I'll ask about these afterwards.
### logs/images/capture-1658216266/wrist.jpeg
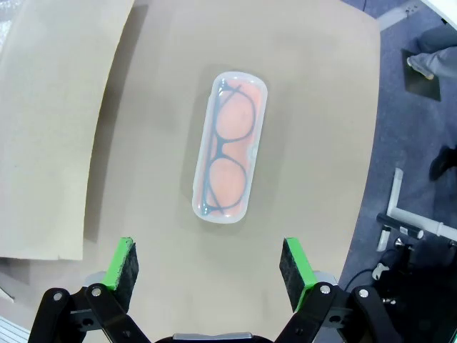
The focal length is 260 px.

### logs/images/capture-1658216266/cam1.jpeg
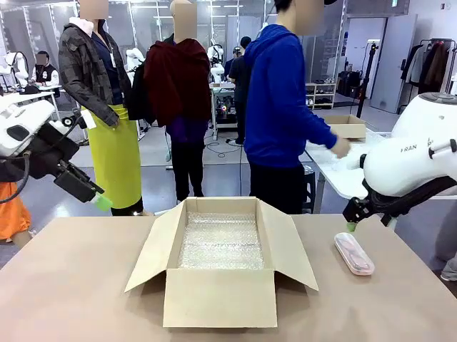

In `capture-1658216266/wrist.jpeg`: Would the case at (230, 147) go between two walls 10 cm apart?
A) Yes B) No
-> A
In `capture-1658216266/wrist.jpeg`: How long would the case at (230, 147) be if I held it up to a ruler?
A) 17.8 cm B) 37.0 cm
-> A
